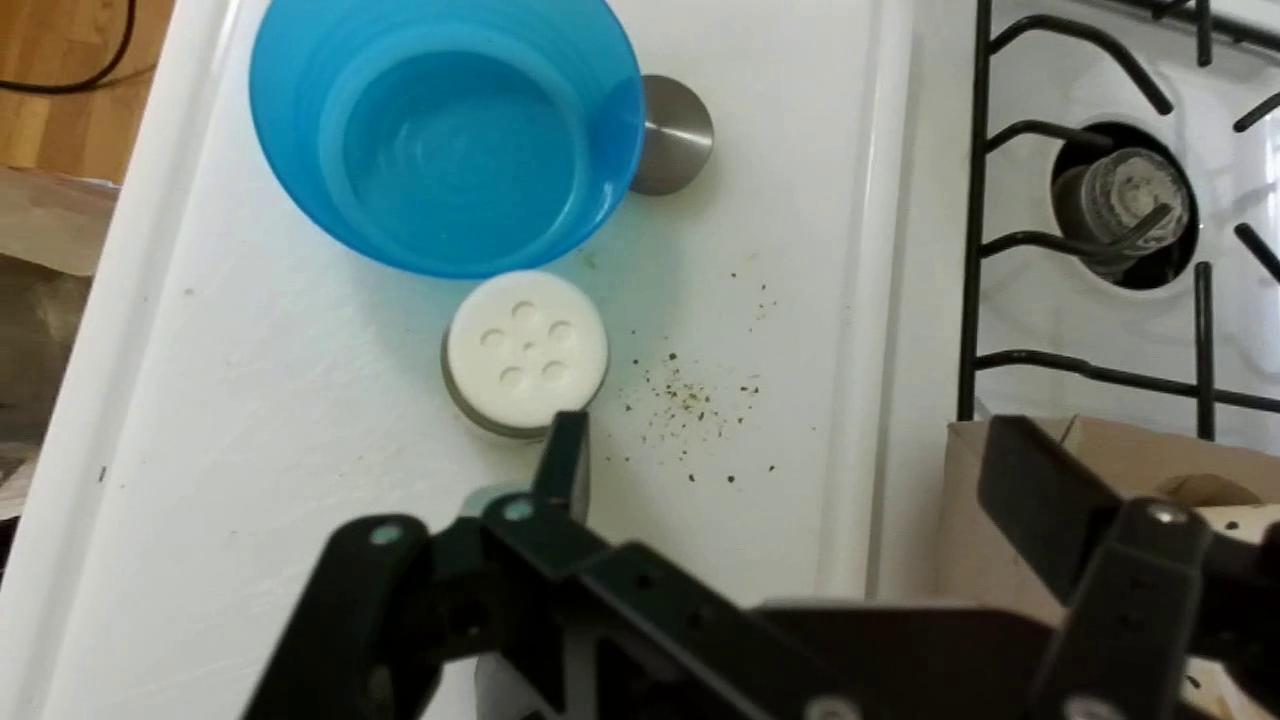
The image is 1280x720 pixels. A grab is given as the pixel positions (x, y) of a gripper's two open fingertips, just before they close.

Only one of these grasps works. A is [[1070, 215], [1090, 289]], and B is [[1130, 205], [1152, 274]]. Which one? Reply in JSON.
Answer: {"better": "A", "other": "misses"}

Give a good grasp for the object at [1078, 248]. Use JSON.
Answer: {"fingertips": [[1064, 202], [1093, 303]]}

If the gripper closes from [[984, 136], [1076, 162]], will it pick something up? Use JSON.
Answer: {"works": true}

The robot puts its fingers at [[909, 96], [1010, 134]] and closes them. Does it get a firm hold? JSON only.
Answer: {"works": false, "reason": "finger_hits_object"}

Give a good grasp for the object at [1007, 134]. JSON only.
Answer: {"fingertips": [[1020, 181], [1036, 115]]}

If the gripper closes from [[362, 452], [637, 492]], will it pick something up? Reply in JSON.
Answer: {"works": false, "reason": "slips"}

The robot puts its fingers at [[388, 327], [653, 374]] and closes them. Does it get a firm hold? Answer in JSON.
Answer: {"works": true}

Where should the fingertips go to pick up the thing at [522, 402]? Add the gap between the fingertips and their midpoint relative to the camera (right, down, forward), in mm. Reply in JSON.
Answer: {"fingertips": [[414, 328], [624, 402]], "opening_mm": 62, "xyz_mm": [-35, 1, 207]}

